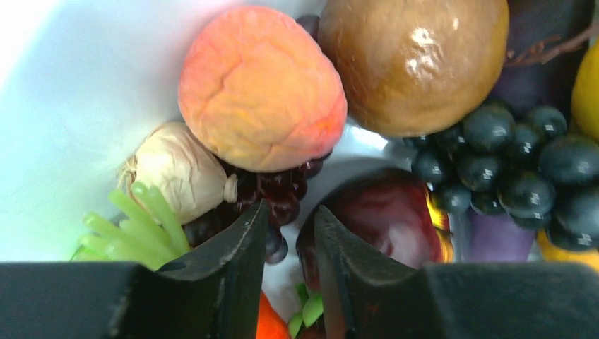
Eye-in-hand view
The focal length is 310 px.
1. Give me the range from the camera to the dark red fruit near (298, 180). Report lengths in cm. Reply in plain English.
The distance between the lens and the dark red fruit near (298, 180) is 16.1 centimetres.
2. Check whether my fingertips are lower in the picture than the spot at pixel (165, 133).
Yes.
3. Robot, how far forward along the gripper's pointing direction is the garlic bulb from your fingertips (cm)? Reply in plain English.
The forward distance from the fingertips along the gripper's axis to the garlic bulb is 0.9 centimetres.
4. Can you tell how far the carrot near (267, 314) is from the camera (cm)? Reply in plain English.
Relative to the camera, the carrot near (267, 314) sits at a depth of 17.3 centimetres.
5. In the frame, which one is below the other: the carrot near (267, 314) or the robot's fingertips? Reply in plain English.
In the frame, the carrot near (267, 314) is below the robot's fingertips.
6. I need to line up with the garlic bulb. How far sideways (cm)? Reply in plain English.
The off-center distance of the garlic bulb from the gripper centerline is 5.3 centimetres left.
